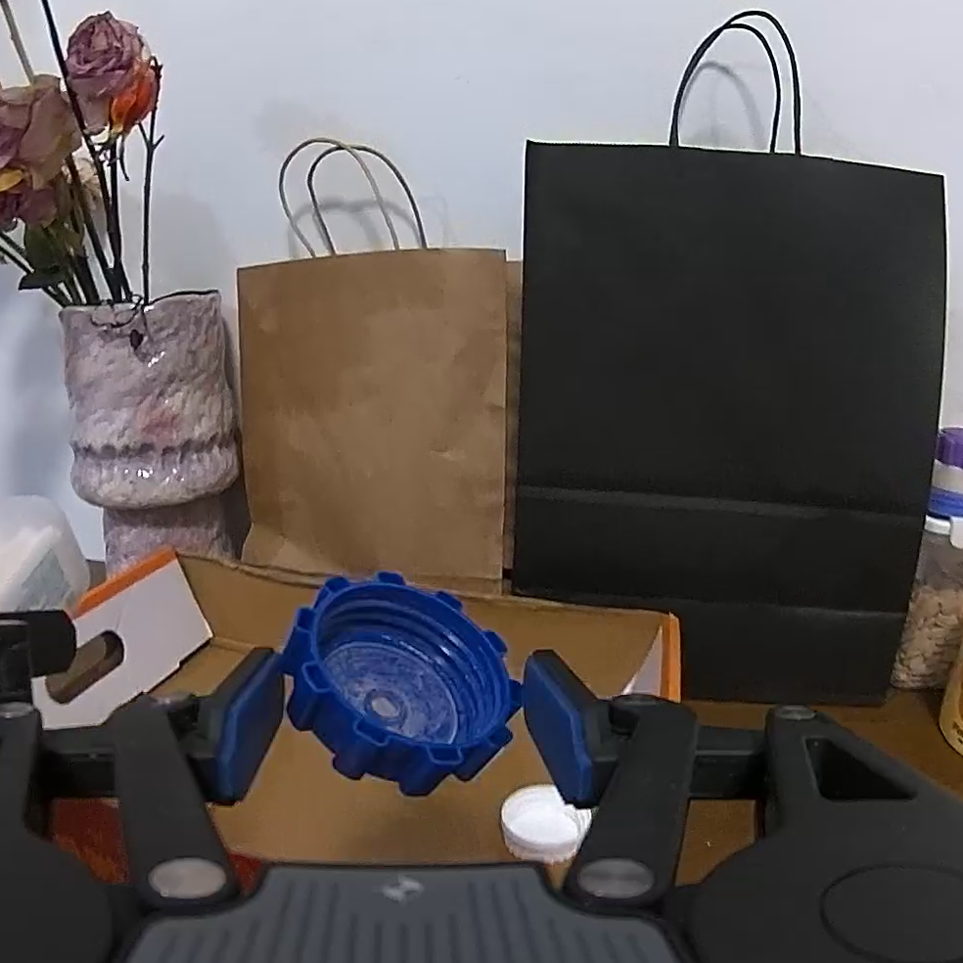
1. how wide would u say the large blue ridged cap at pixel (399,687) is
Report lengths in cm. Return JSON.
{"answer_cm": 4.7}
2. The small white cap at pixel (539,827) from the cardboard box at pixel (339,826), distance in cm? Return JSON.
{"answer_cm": 9.9}
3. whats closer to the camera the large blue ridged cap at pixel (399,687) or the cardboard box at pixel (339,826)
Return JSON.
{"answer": "large blue ridged cap"}
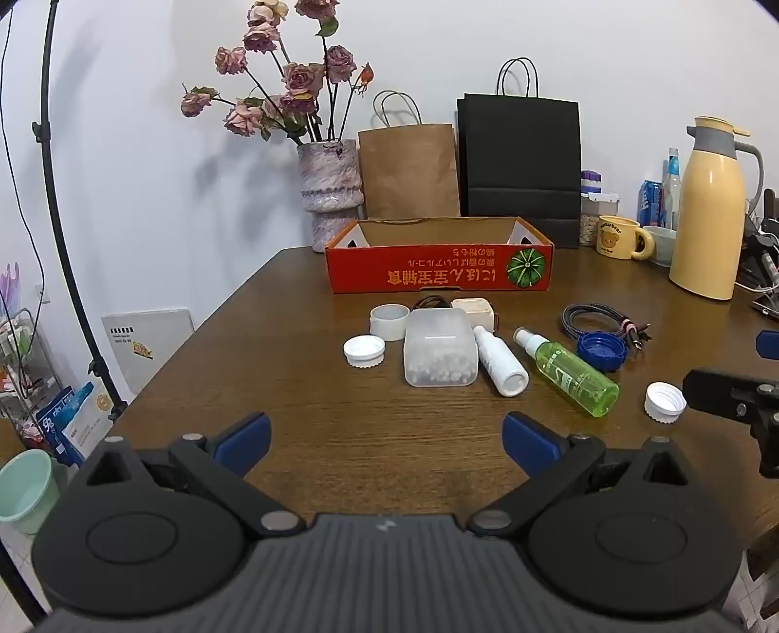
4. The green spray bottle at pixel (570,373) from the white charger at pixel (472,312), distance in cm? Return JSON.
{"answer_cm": 13.4}
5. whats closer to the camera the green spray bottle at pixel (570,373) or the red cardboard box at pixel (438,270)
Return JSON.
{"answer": "green spray bottle"}
